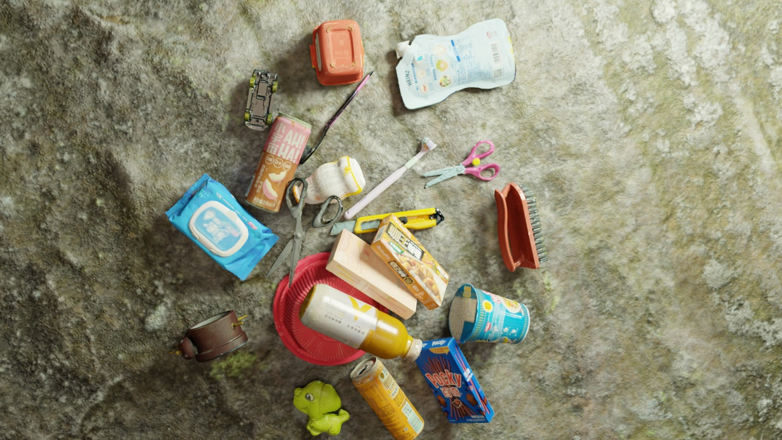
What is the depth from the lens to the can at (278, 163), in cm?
86.1
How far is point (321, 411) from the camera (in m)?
0.920
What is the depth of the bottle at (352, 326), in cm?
84.2
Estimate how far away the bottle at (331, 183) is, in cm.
87.6
